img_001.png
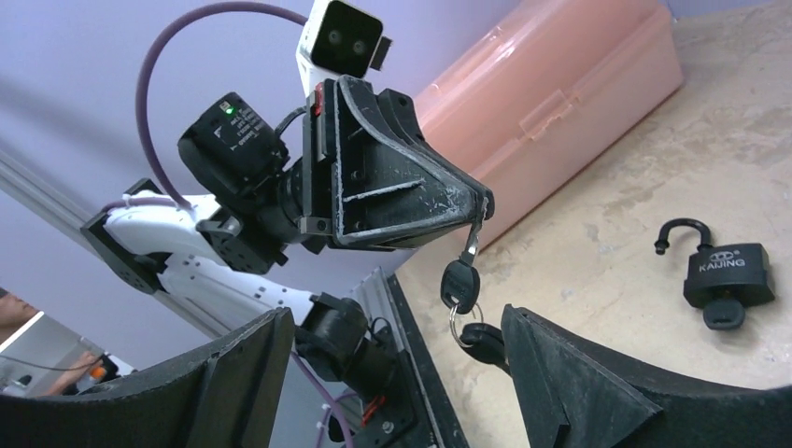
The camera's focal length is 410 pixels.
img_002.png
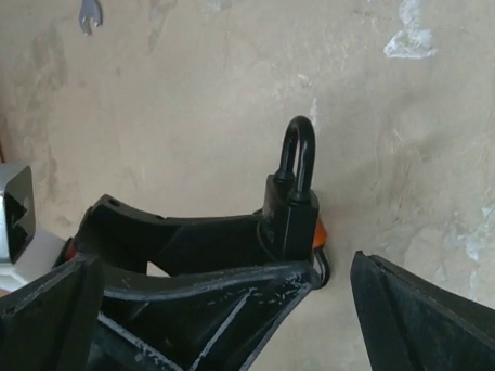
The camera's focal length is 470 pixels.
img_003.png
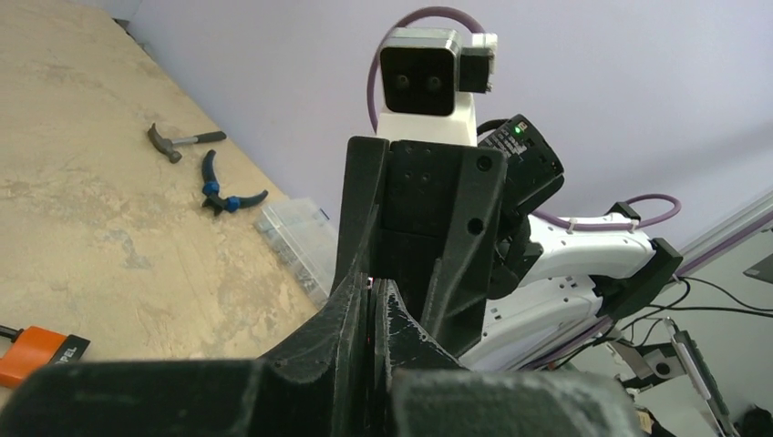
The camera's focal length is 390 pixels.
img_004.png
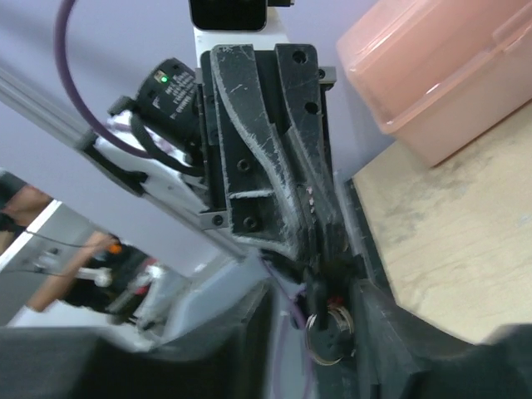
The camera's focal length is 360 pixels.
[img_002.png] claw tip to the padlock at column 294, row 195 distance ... 10.0 centimetres.
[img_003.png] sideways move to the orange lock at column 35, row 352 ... Left by 25.2 centimetres.
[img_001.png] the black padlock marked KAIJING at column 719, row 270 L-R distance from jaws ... Right by 26.0 centimetres.
